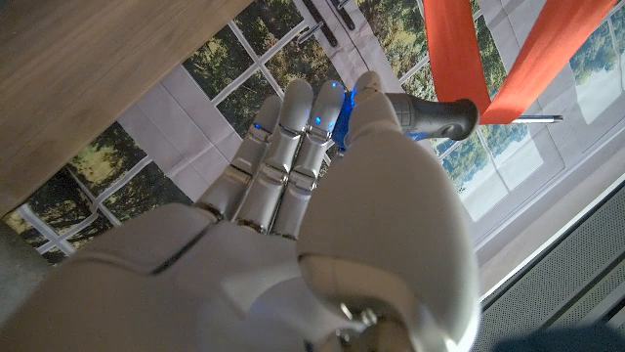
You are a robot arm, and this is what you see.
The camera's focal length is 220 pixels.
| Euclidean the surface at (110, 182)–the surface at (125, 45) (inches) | 10.3 |
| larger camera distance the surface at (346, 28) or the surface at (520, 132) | surface at (520, 132) |
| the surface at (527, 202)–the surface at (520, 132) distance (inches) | 7.2 |
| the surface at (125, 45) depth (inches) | 10.6 |
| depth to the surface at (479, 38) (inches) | 18.9 |
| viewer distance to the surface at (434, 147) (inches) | 20.3 |
